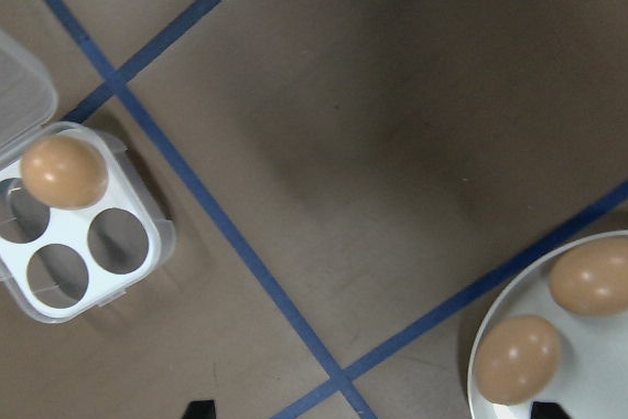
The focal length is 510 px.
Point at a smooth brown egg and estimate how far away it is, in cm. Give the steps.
Location: (518, 357)
Edges: (482, 394), (551, 324)
Span in pixels = sqrt((551 - 482)^2 + (394 - 324)^2) = 98 px
Actual span ≈ 5.7 cm
Depth = focal length * actual span / span in pixels = 510 * 5.7 / 98 = 29.7 cm
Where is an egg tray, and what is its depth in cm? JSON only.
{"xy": [72, 264], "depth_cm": 33.0}
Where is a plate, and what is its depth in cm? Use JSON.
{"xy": [610, 379], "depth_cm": 31.7}
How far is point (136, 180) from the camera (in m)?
0.32
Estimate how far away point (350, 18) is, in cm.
30.1
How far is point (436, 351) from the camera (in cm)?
32.9
